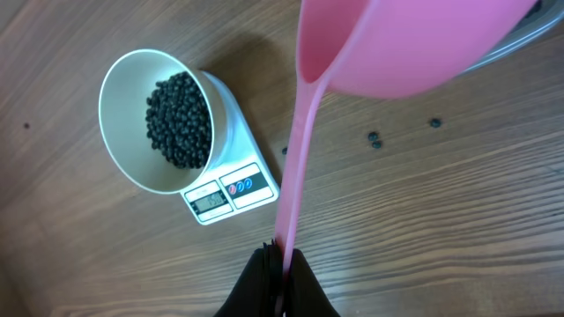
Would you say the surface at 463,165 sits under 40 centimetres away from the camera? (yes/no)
Yes
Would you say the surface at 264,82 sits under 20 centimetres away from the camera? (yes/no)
No
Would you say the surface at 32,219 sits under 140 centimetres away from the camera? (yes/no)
Yes
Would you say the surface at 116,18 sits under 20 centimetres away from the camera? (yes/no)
No
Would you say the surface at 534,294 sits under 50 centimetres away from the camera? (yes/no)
Yes
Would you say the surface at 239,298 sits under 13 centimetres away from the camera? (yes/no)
Yes
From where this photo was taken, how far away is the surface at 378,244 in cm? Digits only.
37.9
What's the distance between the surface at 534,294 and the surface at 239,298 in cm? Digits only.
42.6
